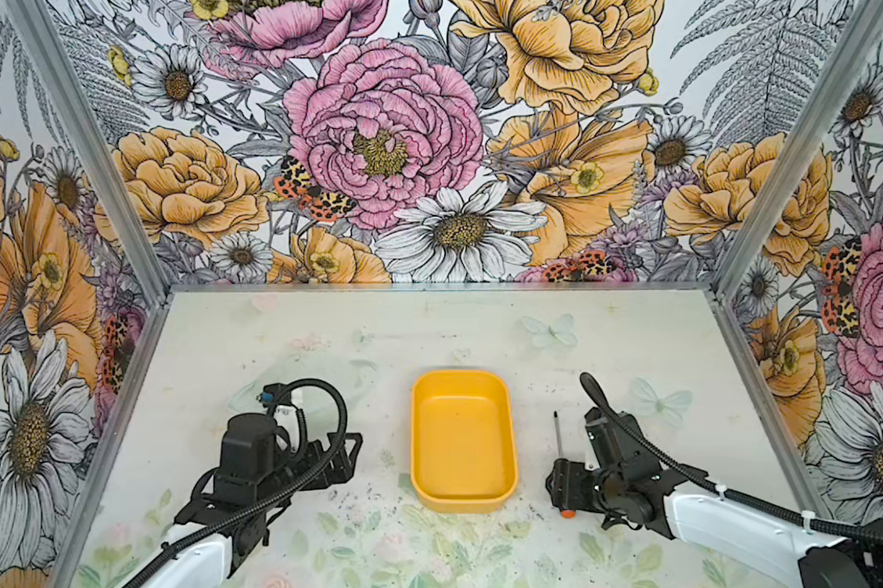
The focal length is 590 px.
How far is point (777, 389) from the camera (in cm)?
111.8
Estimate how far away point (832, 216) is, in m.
0.963
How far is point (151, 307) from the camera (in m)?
1.264
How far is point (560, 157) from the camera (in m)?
1.049
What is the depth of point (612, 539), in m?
0.898
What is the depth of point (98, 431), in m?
1.059
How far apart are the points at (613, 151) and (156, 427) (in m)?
0.933
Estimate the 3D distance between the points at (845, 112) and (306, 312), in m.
0.989
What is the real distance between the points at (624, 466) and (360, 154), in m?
0.681
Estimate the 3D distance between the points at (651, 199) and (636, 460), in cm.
60.2
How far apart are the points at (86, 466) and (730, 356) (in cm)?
119.3
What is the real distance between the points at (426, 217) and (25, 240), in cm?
65.7
